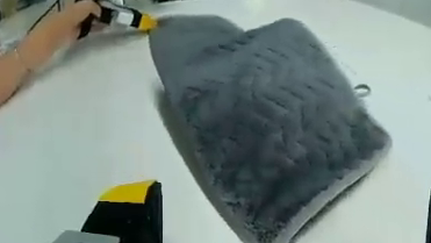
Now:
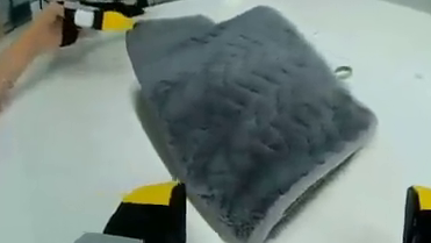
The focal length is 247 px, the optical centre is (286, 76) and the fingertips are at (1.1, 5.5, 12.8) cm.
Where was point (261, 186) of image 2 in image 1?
[285, 197]
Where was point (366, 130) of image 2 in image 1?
[381, 150]
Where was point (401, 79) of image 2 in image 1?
[415, 100]
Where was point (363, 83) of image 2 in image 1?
[378, 101]
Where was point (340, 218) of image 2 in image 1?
[354, 230]
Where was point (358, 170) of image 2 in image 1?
[371, 187]
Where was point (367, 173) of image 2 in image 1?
[381, 190]
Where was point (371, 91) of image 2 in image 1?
[386, 110]
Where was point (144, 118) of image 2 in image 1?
[167, 117]
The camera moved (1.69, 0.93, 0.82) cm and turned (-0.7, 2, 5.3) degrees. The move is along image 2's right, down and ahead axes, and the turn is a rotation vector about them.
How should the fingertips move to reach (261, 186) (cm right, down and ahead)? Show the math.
Match in image 1: (285, 197)
Lens distortion: too large to triangulate
Depth by eye ≈ 13.0 cm
Right of the camera ≈ -1.4 cm
Down from the camera ≈ 6.3 cm
From the fingertips = (right, down, depth) - fingertips = (-1.4, 6.3, 13.0) - (1.1, 5.5, 12.8) = (-2.5, 0.8, 0.2) cm
Between the fingers? maybe
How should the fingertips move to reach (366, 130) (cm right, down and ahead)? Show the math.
Match in image 1: (381, 150)
Lens distortion: too large to triangulate
Depth by eye ≈ 19.8 cm
Right of the camera ≈ 6.8 cm
Down from the camera ≈ 4.6 cm
From the fingertips = (right, down, depth) - fingertips = (6.8, 4.6, 19.8) - (1.1, 5.5, 12.8) = (5.7, -0.9, 7.0) cm
Between the fingers? no
